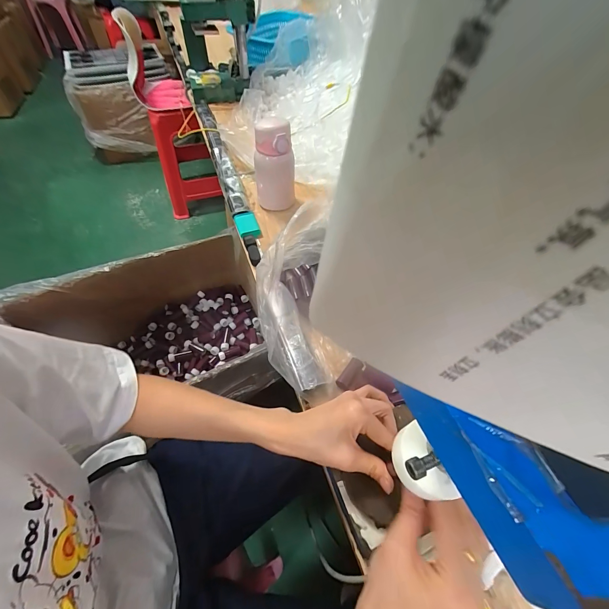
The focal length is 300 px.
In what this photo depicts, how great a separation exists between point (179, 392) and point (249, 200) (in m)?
0.445

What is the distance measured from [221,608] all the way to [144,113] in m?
2.158

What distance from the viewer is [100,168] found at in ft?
6.650

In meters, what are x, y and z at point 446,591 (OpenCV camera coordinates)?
(0.095, 0.192, 0.199)

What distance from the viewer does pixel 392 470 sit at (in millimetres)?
299

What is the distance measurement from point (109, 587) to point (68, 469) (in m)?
0.146

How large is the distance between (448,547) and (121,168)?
8.026 feet

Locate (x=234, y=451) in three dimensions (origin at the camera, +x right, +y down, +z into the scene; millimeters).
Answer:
(-113, 238, 482)

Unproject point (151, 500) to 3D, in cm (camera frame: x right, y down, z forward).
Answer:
(-21.9, 28.0, 42.5)

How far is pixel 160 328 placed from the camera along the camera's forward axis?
34.12 inches

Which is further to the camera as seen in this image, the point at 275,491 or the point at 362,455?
the point at 275,491

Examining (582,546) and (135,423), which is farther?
(135,423)

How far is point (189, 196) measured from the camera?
153.5cm

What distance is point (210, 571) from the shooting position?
1.591 ft

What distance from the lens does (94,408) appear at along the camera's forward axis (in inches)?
12.15

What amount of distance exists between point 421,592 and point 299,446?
141mm

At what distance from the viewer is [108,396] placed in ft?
1.080

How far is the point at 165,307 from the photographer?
86.9 cm

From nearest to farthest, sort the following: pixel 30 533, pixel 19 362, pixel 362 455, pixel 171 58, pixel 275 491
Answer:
pixel 30 533, pixel 19 362, pixel 362 455, pixel 275 491, pixel 171 58

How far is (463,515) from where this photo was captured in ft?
0.778

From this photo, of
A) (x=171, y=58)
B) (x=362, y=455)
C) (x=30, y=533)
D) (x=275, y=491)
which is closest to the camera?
(x=30, y=533)

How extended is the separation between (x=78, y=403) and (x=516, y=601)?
1.586 ft

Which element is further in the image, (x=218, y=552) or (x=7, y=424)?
(x=218, y=552)
